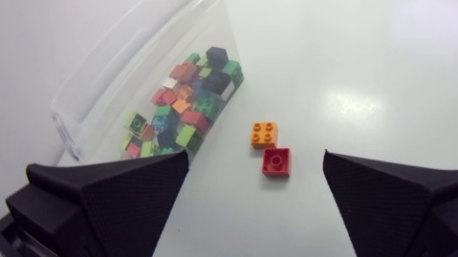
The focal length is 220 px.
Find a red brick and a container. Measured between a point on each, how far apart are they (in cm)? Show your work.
Red brick: at (276, 162), depth: about 26.3 cm
Container: at (101, 70), depth: about 28.6 cm
Gap in the image plane: about 30.4 cm
Depth gap = 28.6 - 26.3 = 2.3 cm
Distance = sqrt(gap in the image plane^2 + depth gap^2) = sqrt(30.4^2 + 2.3^2) = 30.5 cm
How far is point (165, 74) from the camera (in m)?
0.22
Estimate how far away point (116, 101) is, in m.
0.16
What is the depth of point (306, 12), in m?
0.46
